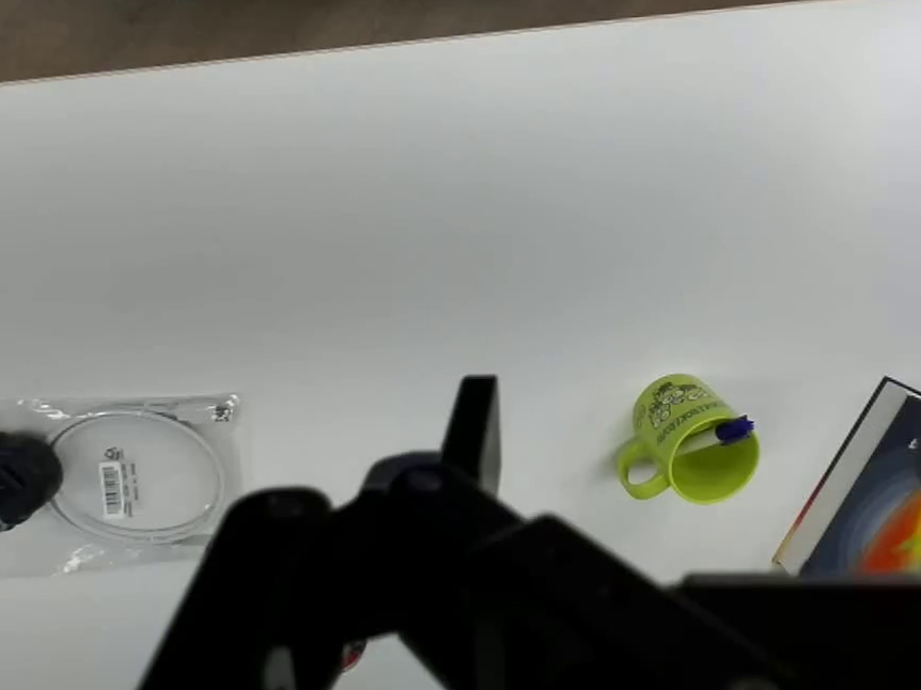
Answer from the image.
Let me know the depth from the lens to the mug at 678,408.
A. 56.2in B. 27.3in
B. 27.3in
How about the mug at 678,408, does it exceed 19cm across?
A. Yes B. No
B. No
